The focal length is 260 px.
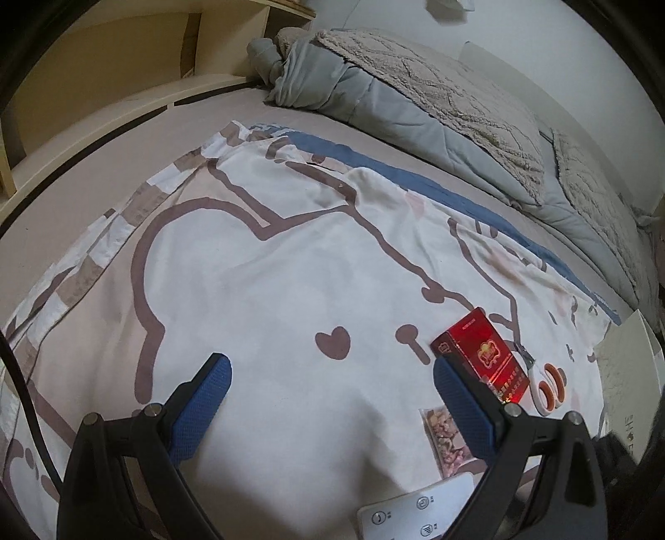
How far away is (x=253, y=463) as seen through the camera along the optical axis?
0.105 meters

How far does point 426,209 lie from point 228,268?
22.4 centimetres

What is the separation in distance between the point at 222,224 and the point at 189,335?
8.9cm

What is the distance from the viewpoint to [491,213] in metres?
0.316

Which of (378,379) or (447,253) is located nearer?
(378,379)

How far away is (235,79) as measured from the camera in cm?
47.5

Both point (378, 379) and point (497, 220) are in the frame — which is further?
point (497, 220)

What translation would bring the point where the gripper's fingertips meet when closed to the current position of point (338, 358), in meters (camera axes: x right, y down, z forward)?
(0.005, 0.013, 0.028)

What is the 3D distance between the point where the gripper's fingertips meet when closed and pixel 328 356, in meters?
0.029

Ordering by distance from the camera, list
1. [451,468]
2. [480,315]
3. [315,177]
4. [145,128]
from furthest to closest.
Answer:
[145,128]
[315,177]
[480,315]
[451,468]

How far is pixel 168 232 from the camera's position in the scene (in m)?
0.152

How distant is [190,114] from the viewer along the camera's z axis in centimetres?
33.4

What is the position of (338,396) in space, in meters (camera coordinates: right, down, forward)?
(0.005, 0.067, 0.144)

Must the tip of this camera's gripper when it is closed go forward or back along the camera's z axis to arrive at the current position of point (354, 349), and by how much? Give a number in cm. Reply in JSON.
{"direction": "forward", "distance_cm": 3.5}

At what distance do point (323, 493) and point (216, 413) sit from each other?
7.3 cm

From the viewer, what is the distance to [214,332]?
0.456 feet

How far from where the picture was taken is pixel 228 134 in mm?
236

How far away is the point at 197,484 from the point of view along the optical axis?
87mm

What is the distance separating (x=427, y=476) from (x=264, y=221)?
22.3 centimetres

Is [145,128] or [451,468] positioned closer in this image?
[451,468]

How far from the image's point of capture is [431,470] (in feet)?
0.399

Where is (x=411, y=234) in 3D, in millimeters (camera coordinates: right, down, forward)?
(82, -50, 246)

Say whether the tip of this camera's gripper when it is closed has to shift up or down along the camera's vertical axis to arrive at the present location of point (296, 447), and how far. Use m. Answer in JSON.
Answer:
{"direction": "down", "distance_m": 0.054}

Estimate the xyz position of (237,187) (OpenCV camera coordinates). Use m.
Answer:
(-0.081, -0.084, 0.201)

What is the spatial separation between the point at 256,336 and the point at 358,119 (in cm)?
49.6

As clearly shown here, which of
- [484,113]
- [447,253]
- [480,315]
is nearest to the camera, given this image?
[480,315]

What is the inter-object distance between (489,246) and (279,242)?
23.8 cm
